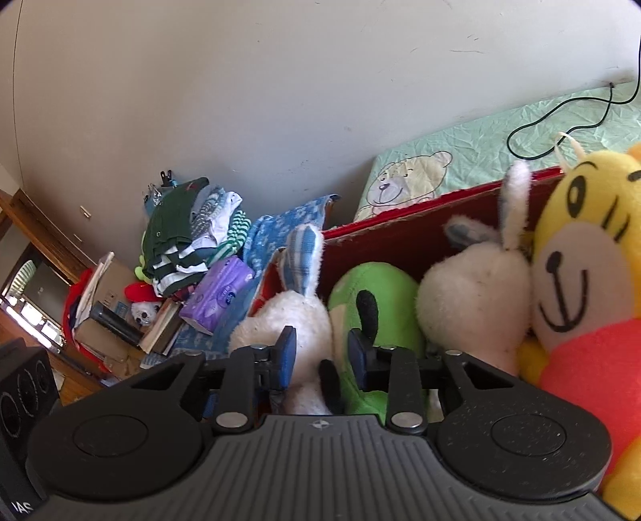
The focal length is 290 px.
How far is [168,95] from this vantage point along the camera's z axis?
0.588 metres

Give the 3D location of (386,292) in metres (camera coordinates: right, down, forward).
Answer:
(0.038, 0.020, 0.177)

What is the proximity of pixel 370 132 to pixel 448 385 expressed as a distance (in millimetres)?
564

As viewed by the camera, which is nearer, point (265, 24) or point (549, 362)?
point (549, 362)

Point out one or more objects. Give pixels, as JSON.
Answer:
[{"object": "speaker", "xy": [20, 401]}]

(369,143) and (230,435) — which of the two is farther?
(369,143)

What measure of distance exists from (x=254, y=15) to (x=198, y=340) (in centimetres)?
64.8

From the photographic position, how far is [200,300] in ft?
1.681

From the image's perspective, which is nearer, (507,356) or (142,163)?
(507,356)

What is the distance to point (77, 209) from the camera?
125.4 centimetres

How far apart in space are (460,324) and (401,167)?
0.414 m

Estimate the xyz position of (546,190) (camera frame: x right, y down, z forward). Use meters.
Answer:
(0.133, -0.041, 0.137)

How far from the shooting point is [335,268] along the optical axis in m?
0.253

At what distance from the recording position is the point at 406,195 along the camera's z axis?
16.99 inches

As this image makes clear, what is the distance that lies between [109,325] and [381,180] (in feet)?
2.759

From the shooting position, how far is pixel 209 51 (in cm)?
47.9

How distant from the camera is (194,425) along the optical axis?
0.169 feet

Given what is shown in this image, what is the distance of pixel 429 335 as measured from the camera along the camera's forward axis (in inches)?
6.05
